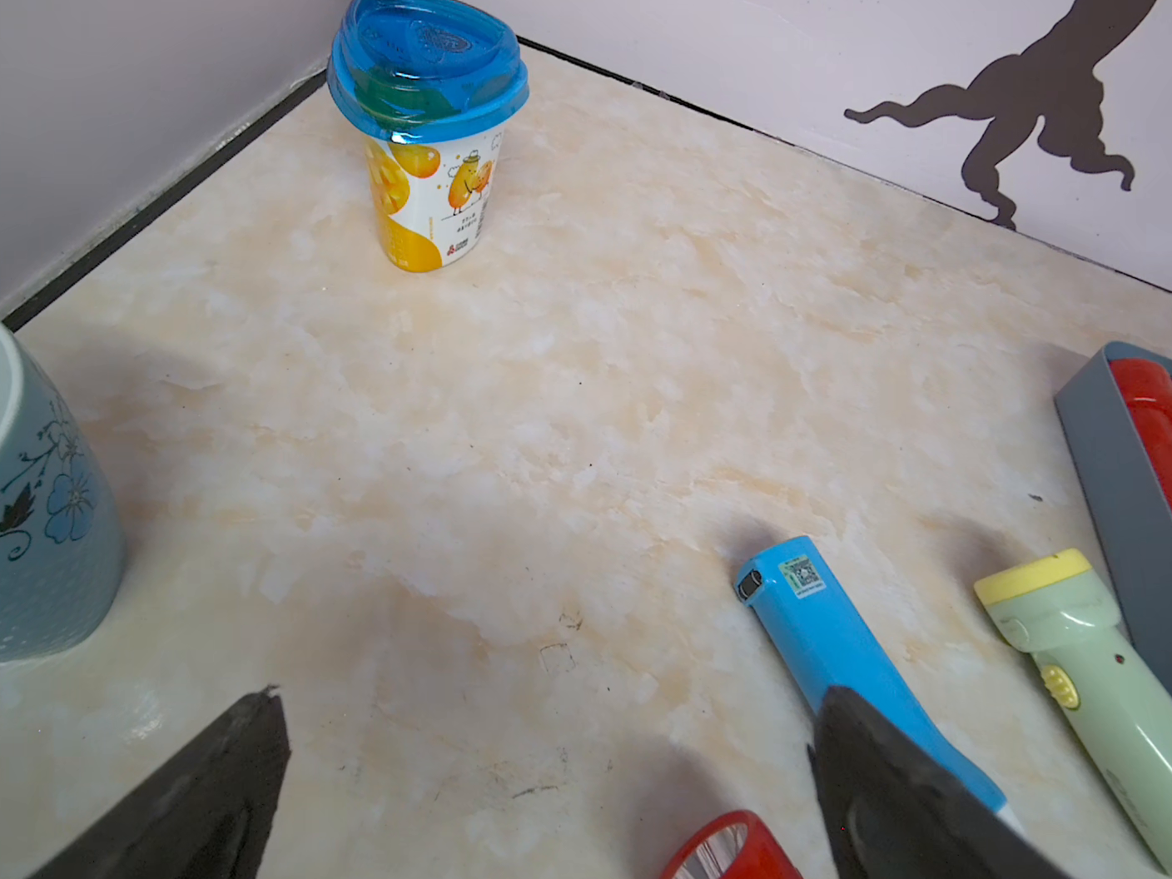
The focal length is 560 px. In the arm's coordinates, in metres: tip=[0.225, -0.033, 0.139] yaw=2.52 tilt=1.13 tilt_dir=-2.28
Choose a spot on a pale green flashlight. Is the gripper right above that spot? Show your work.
Pale green flashlight: at (1119, 735)
Spot straight below the gripper: (473, 800)
Gap right in the image: about 0.260 m
Gap up in the image: about 0.022 m
Image right, in the arm's axes = (cos(yaw), sin(yaw)) = (cos(2.52), sin(2.52)) = (-0.813, 0.582)
Image up, in the arm's axes = (-sin(yaw), cos(yaw)) = (-0.582, -0.813)
Move = gap right * image right + gap up * image up = 0.260 * (-0.813, 0.582) + 0.022 * (-0.582, -0.813) = (-0.224, 0.133) m
New position = tip + move = (0.225, -0.033) + (-0.224, 0.133) = (0.001, 0.100) m
Distance to move = sqrt((-0.224)^2 + 0.133^2) = 0.261 m
Lined up (within 0.02 m)? 0.261 >= 0.02, so no
